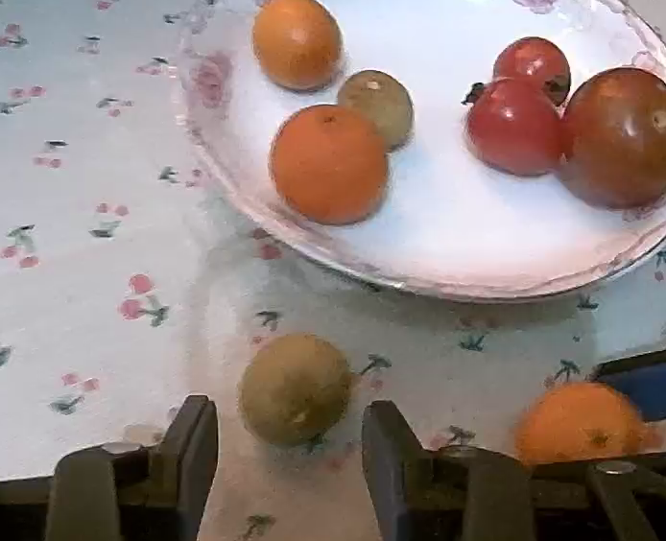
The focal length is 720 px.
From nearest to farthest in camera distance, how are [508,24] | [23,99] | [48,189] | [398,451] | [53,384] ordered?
[398,451], [53,384], [48,189], [23,99], [508,24]

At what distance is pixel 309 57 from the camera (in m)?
0.237

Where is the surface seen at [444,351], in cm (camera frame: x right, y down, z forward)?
(3.3, 2.4, 20.6)

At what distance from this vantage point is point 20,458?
0.177 metres

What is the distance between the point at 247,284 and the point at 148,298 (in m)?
0.030

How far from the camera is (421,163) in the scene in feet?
0.786

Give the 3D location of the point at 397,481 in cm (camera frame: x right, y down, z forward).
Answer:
(1.0, 3.3, 10.9)

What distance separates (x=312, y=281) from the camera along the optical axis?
0.217m

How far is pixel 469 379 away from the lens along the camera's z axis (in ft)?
0.659

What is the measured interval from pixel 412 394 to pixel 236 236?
0.245ft

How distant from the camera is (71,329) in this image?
201mm

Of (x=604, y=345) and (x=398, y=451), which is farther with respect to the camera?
(x=604, y=345)

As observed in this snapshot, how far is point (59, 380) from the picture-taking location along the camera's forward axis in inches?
7.52

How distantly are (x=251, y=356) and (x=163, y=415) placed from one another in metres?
0.030

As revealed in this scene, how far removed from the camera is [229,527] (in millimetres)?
173

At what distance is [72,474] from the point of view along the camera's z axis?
92 millimetres

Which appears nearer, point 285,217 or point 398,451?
point 398,451

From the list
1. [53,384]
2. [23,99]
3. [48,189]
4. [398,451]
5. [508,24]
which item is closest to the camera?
[398,451]

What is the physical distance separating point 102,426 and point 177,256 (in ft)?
0.196

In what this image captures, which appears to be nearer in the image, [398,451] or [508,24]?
[398,451]

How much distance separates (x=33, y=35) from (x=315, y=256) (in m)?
0.182

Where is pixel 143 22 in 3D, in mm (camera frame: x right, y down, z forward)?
(-80, -106, 284)

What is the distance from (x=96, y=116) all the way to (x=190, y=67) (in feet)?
0.169
